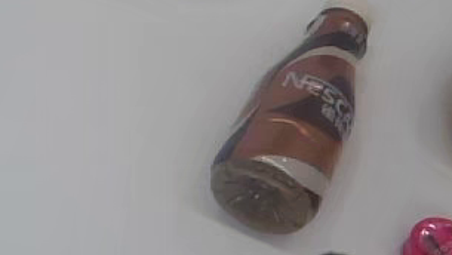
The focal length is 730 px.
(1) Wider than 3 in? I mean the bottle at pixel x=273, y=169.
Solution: No
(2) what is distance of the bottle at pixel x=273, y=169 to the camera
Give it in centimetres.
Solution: Approximately 35.1 cm.
